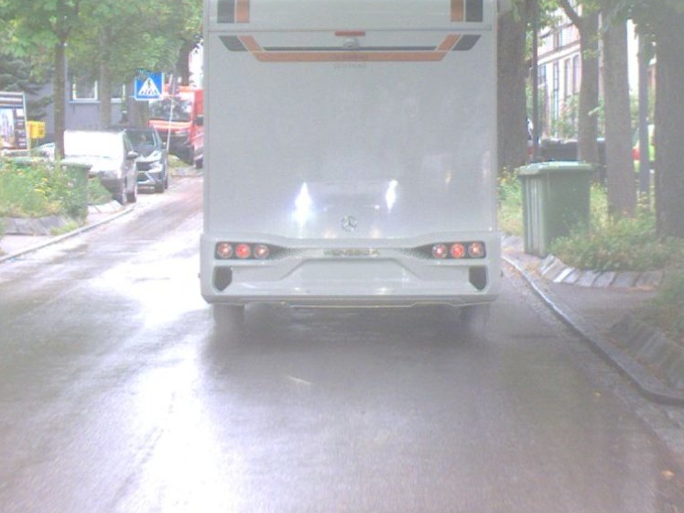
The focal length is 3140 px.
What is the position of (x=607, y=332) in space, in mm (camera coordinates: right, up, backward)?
(1995, -565, -23569)

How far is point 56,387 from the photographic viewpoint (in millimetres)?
18934

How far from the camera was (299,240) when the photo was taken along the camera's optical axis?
2289 cm

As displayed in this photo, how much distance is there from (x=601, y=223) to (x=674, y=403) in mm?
16578

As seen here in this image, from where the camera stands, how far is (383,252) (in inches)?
900

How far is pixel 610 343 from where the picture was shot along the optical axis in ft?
75.4

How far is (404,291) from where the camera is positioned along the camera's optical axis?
74.7 ft

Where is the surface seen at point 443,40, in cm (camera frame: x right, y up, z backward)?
(74, 156, -2287)

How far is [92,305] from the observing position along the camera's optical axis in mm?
27758

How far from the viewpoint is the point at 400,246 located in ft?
75.1

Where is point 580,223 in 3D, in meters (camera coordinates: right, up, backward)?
(2.64, 0.37, -34.64)

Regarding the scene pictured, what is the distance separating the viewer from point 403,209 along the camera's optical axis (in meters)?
22.9

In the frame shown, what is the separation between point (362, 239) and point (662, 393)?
4647 mm

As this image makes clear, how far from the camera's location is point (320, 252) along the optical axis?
901 inches
